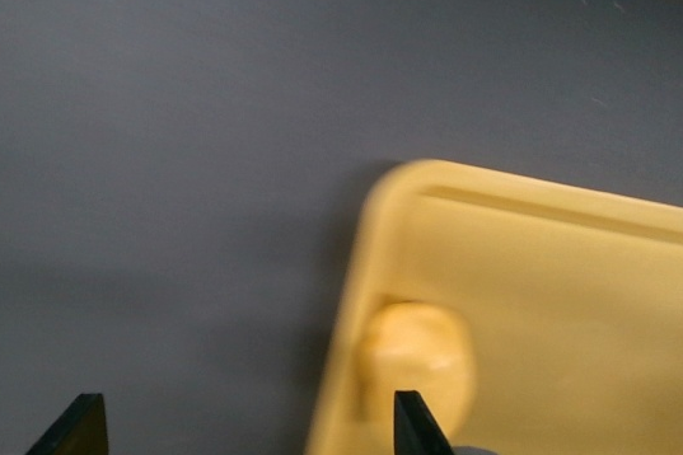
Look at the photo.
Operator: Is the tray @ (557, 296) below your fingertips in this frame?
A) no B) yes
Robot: A
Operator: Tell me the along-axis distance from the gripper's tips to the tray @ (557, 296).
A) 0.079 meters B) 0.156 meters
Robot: B
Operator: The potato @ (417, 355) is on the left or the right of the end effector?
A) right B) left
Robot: A
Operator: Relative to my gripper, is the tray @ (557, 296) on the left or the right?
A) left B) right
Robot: B
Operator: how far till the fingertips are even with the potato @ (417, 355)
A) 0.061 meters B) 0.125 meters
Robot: B
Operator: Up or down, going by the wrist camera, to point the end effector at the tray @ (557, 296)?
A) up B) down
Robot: A
